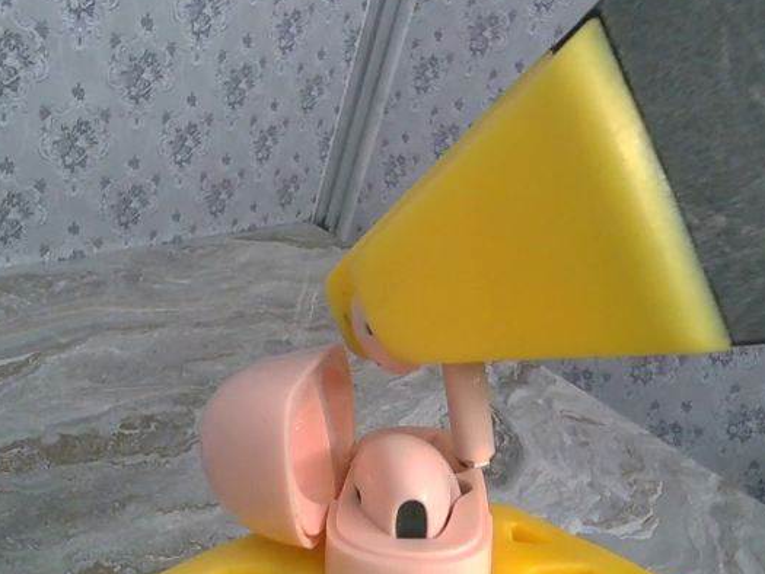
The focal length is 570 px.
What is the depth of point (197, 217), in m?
0.65
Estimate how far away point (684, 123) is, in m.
0.05
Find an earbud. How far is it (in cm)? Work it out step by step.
Position in the image: (404, 481)
Edges: (353, 464), (450, 507)
Span in the image = sqrt((450 - 353)**2 + (507 - 464)**2) = 106 px
Physical span ~ 1.2 cm
Depth = focal length * physical span / span in the image = 570 * 1.2 / 106 = 6.5 cm
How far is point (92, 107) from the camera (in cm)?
48.9
